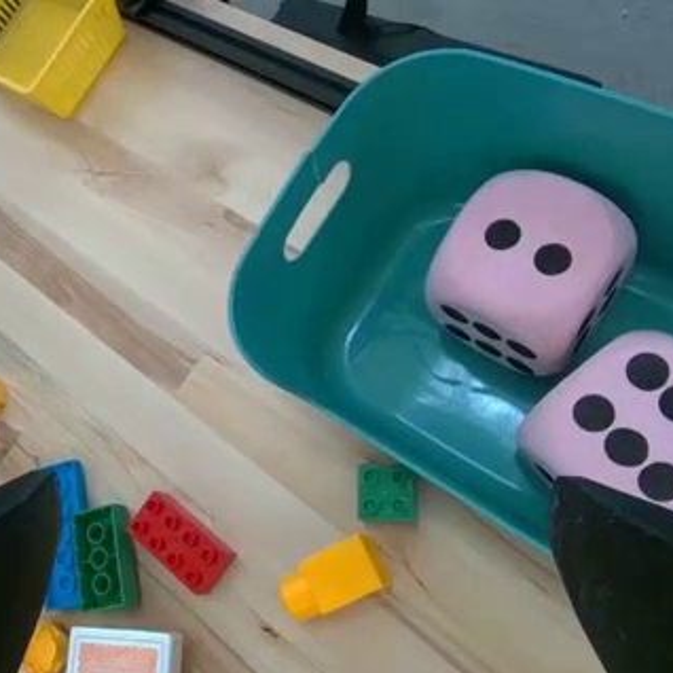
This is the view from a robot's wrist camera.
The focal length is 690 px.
### Quick check: is the yellow-orange block at (339, 574) less than 7.2 cm wide? Reply YES or NO.
YES.

### Tell me which way the small yellow block at (47, 663) should move sideways to be centred in the frame.
Right.

### Camera directions only: what left/right, up/down and forward/back move takes the yellow-orange block at (339, 574) to the small yellow block at (47, 663)? Give it in centimeters. Roughly is fine.
18 cm to the left / 8 cm down / 6 cm forward.

